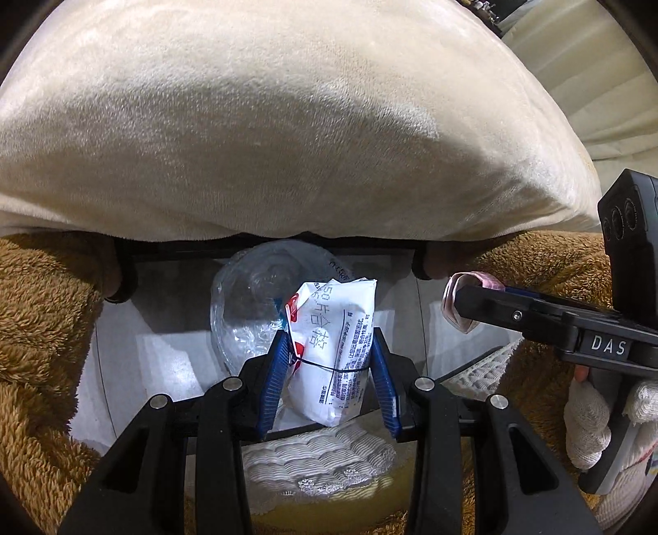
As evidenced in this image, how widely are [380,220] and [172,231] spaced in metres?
0.175

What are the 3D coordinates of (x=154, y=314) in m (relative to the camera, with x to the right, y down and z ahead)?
(-0.349, 0.078, 0.410)

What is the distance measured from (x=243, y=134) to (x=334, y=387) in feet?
0.402

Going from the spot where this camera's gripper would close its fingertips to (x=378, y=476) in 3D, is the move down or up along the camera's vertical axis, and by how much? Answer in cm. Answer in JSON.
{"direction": "down", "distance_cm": 21.6}

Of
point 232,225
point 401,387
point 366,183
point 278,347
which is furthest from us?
point 232,225

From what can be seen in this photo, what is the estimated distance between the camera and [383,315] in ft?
1.965

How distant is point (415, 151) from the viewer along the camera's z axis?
0.133 metres

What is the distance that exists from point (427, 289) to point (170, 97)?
0.689 m

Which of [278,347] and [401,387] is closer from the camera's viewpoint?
[401,387]

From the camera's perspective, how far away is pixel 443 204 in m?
0.202

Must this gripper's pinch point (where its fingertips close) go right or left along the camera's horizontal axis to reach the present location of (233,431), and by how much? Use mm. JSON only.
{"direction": "left", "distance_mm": 28}

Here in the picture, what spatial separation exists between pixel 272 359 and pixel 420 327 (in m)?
0.610

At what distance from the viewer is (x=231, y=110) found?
88 mm

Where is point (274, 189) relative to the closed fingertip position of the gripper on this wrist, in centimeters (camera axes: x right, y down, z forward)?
(-3.4, -8.7, 1.8)

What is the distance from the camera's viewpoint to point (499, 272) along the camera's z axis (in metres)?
0.300

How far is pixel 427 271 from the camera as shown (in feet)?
1.771

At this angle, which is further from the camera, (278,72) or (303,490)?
(303,490)

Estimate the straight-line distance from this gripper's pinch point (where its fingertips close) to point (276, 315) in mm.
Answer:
365

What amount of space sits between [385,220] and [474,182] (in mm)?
87

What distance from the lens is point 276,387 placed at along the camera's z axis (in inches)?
3.49

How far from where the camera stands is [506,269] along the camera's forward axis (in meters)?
0.289

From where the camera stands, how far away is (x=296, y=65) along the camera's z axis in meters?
0.082

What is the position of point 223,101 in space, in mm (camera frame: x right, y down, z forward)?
(-46, -74, 83)

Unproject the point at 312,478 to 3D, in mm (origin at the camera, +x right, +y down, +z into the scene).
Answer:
(-23, 256, 245)

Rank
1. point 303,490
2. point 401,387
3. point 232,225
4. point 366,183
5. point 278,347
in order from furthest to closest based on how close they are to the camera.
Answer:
point 303,490
point 232,225
point 366,183
point 278,347
point 401,387

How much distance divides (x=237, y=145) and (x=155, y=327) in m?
0.456

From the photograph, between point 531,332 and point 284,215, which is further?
point 284,215
